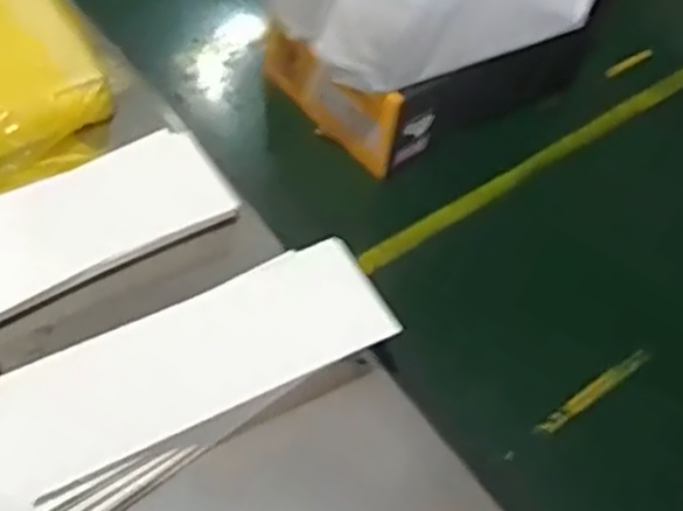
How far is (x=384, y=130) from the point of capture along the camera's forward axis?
852 millimetres

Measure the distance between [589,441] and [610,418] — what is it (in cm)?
3.0

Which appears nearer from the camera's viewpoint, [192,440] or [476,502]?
[192,440]

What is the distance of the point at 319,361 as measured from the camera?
67.5 centimetres

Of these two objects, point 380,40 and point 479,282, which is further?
point 479,282

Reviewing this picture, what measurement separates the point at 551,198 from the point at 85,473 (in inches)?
21.24

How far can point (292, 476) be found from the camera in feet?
2.406

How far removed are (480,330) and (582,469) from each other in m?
0.165

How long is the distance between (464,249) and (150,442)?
0.418 metres

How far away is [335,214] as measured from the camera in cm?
95.1

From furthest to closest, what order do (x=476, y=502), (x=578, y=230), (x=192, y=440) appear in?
(x=578, y=230)
(x=476, y=502)
(x=192, y=440)

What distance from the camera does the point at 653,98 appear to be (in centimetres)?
102.7

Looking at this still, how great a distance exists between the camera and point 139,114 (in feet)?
2.924

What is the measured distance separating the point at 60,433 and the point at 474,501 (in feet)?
1.113

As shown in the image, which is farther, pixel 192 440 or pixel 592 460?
pixel 592 460

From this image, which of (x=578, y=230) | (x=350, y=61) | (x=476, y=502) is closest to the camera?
(x=476, y=502)

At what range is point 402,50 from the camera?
0.782 m

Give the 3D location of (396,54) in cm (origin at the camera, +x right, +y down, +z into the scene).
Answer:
(5.1, -19.1, 78.2)

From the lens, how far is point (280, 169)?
961 mm

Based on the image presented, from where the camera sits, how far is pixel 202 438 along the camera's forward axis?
2.136 ft

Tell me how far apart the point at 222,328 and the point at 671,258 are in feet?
1.466

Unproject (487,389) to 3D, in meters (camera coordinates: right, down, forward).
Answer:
(0.147, 0.134, 0.876)

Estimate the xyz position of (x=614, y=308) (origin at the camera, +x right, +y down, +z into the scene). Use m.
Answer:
(0.269, 0.050, 0.853)
